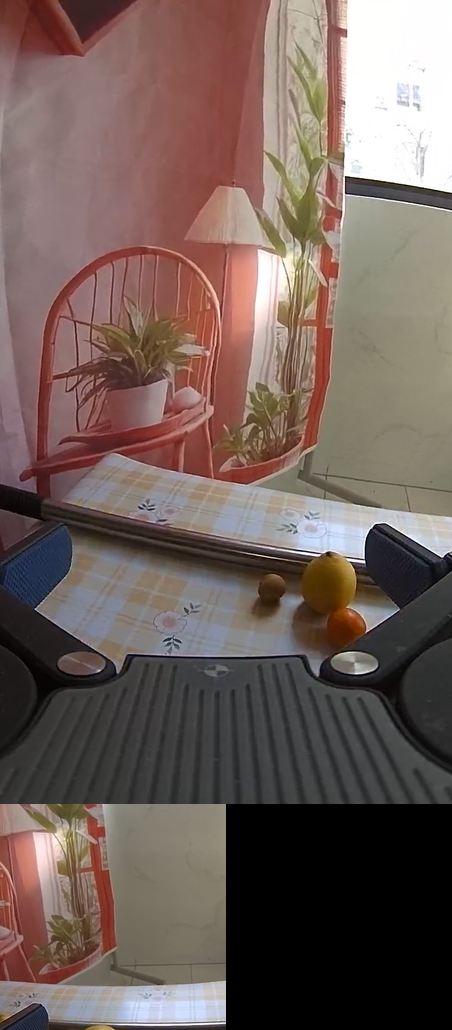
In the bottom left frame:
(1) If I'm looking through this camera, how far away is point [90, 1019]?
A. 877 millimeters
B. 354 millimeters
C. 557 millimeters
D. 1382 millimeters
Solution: C
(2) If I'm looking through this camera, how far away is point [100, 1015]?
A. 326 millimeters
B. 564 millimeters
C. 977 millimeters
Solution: B
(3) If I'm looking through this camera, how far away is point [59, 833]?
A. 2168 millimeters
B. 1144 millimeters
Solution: B
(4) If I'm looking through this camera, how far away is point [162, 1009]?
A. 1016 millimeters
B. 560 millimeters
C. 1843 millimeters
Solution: B
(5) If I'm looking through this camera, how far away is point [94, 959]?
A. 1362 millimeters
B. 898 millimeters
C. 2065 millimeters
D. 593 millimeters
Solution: A
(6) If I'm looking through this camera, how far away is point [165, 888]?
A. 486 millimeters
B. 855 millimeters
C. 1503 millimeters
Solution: C
